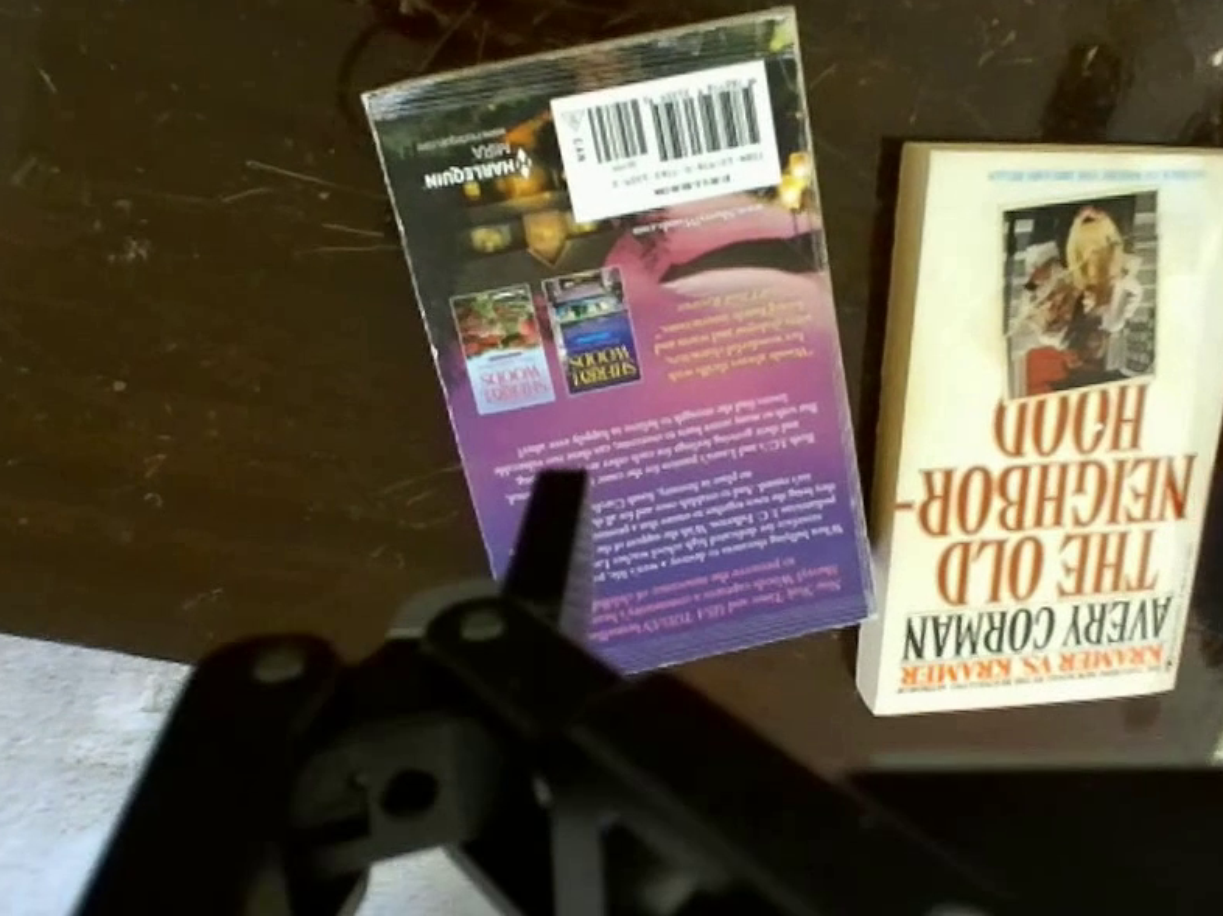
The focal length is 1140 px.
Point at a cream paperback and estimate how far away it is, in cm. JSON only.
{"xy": [1072, 450], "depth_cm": 34.1}
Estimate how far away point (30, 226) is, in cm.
29.0
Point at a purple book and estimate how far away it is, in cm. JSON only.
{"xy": [683, 358], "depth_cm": 30.5}
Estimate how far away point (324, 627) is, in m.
0.337
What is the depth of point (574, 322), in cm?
29.7
